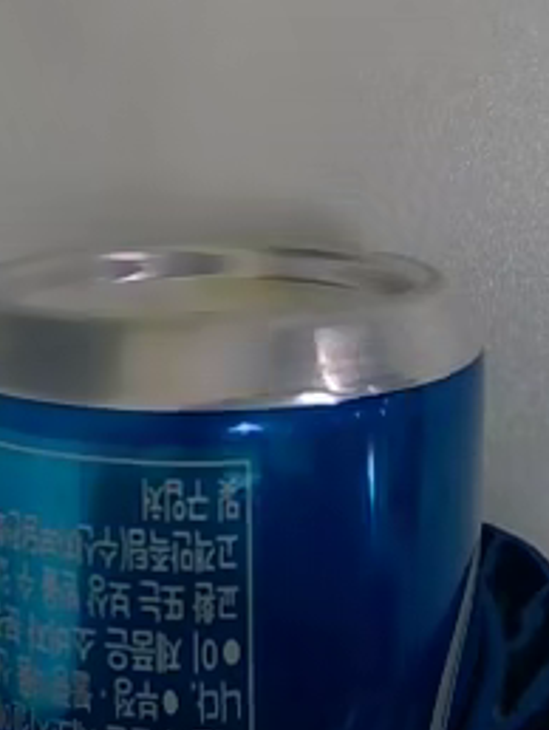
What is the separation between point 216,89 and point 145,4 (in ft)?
0.048

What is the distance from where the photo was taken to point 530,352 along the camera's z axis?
0.141 metres

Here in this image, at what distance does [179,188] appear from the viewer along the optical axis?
0.142 metres

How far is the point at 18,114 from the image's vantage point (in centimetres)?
14.2

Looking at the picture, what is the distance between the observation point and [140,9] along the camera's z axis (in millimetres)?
139

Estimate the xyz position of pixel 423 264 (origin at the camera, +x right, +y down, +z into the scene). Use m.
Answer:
(0.018, -0.013, 0.137)

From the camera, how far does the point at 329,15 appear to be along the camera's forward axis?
5.39 inches

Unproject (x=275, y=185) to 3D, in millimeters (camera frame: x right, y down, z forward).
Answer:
(0, -23, 141)

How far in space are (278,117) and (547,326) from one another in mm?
42

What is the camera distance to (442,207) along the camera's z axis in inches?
5.48

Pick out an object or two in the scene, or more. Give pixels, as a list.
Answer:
- can (213, 618)

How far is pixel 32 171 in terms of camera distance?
0.144 meters

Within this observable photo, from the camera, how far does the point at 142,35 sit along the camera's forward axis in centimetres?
14.0
